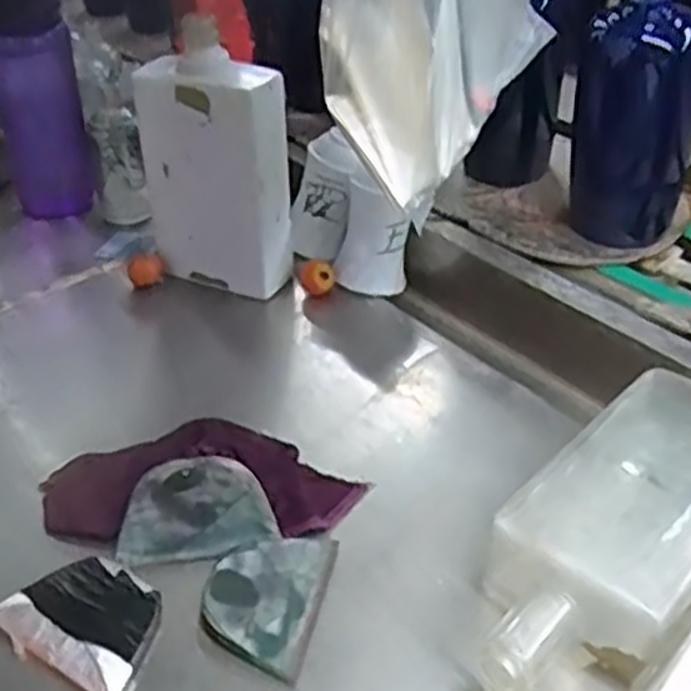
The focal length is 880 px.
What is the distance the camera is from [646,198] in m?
0.675

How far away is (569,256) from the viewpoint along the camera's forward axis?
2.231 ft

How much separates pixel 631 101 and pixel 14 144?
550 mm

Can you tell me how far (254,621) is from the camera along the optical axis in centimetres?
43.5

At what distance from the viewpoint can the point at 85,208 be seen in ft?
2.691

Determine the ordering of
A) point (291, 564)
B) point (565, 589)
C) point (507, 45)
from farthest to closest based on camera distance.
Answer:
1. point (507, 45)
2. point (291, 564)
3. point (565, 589)

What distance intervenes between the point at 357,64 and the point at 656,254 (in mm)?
329

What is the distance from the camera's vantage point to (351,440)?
1.827 ft

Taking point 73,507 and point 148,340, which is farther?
point 148,340

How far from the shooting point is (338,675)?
420mm

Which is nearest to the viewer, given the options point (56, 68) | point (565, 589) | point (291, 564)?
point (565, 589)

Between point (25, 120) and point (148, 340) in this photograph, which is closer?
point (148, 340)

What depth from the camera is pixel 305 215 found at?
0.711 meters

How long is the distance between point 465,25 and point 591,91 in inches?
6.28

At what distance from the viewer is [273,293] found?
69.0 cm

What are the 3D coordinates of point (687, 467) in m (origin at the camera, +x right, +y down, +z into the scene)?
(0.177, 0.063, 0.472)

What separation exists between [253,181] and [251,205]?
0.064 feet

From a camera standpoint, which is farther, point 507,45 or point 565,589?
point 507,45

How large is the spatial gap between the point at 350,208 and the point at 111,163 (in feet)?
0.803

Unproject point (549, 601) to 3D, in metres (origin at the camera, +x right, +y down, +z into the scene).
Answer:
(0.092, 0.117, 0.415)

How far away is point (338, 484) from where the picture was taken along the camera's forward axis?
519 mm

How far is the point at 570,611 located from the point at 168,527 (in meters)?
0.210

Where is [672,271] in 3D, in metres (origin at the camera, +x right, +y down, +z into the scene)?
(0.247, -0.057, 0.682)
